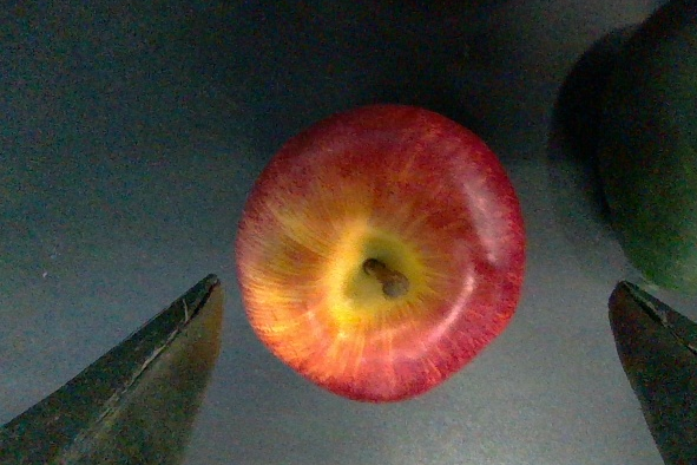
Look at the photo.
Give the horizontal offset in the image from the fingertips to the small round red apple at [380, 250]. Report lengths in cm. Left 0.7 centimetres
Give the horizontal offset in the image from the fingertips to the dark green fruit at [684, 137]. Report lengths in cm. Right 7.4 centimetres
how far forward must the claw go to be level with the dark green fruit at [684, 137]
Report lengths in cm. About 3.9 centimetres
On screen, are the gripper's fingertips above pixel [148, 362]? Yes
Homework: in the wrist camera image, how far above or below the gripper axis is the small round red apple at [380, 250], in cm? Up 0.3 centimetres
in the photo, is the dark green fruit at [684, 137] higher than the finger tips Yes
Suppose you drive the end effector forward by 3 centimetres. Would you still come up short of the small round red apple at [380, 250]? No
